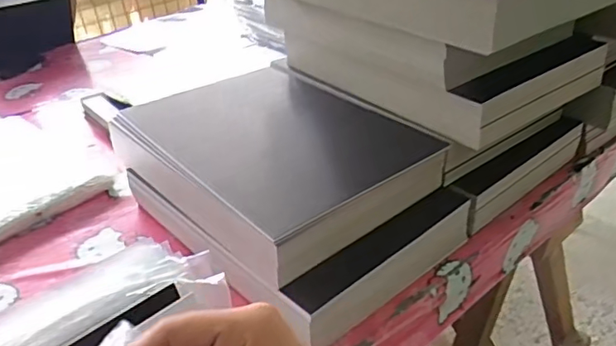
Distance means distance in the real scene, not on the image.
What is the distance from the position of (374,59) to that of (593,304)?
1.461 m

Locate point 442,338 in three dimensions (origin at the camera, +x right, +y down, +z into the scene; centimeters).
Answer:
(33.1, 40.8, 134.8)

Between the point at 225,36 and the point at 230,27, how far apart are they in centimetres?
4.3

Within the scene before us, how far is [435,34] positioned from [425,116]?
106 millimetres

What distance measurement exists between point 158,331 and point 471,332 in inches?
33.01

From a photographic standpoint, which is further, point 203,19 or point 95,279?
point 203,19

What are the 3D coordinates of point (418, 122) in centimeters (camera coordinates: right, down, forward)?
(14.0, -6.4, 69.6)

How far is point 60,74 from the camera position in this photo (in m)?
1.276

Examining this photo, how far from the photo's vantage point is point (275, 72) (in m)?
0.882

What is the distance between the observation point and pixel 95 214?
0.789 metres

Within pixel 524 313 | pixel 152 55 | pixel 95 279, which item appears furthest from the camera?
pixel 524 313

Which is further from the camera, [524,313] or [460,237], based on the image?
[524,313]

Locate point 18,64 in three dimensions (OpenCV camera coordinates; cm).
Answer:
(-73.0, -27.5, 138.4)

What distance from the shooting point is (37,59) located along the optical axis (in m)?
1.413

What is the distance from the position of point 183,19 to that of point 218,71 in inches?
14.79

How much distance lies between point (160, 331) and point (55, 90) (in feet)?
3.576

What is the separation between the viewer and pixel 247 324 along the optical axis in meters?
0.240

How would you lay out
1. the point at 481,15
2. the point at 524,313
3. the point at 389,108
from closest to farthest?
the point at 481,15
the point at 389,108
the point at 524,313

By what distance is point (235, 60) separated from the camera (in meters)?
1.212

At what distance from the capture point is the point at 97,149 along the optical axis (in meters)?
0.955

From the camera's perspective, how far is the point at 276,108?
754mm

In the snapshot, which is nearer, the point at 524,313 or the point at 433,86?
the point at 433,86

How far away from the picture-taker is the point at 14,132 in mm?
1027
